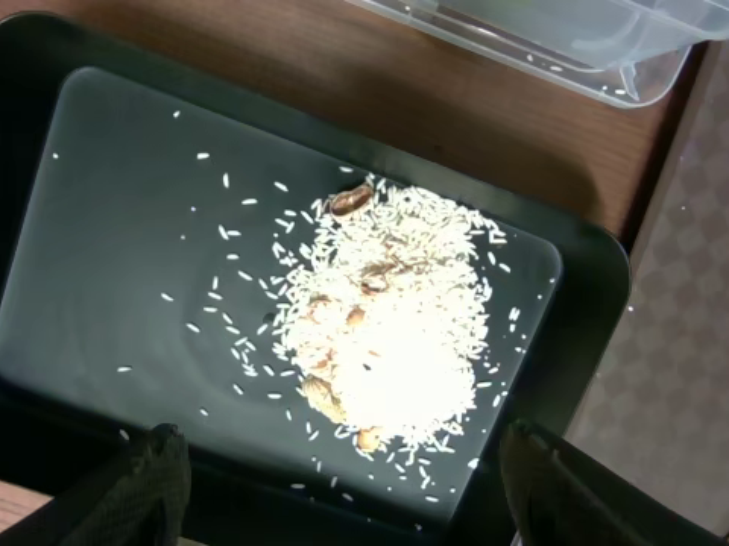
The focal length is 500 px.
### the shallow black rectangular tray at x=3, y=228 further than 5 inches from cam
(Y/N)
Y.

### Give me the depth of the spot at x=602, y=420. Reply in plain English.
The spot at x=602, y=420 has a depth from the camera of 10.1 inches.

### the spot at x=571, y=404 or the spot at x=681, y=505 nearer to camera
Reply in plain English.
For the spot at x=571, y=404 versus the spot at x=681, y=505, closer to the camera is the spot at x=571, y=404.

### Depth reading at the spot at x=582, y=296? Reply in plain English.
The distance between the camera and the spot at x=582, y=296 comes out to 9.1 inches.

### distance from camera to the spot at x=269, y=193? Reply in plain English.
As far as I can tell, the spot at x=269, y=193 is 8.9 inches from the camera.

### Can you measure the spot at x=681, y=505 to the shallow black rectangular tray at x=3, y=228? Reply in plain English.
In the real scene, the spot at x=681, y=505 and the shallow black rectangular tray at x=3, y=228 are separated by 14.3 inches, point to point.

